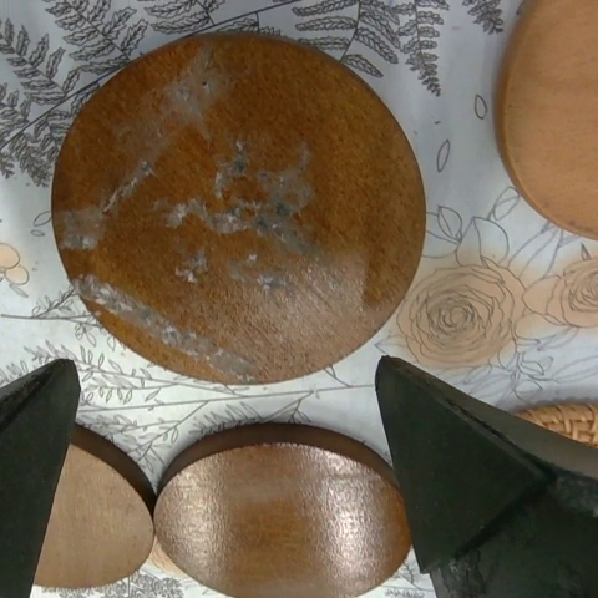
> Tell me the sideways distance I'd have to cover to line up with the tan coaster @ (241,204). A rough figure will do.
Right: 4 mm
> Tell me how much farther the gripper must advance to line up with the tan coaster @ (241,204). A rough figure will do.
38 mm
